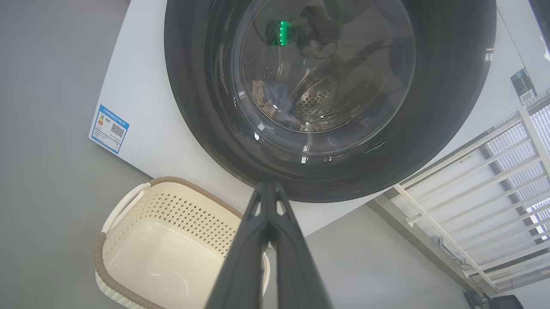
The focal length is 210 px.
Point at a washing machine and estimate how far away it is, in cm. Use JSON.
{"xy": [230, 72], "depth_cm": 35.5}
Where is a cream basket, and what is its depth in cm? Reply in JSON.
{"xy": [163, 243], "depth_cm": 47.7}
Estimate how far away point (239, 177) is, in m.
0.435
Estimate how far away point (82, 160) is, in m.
0.455
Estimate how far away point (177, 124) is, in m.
0.424
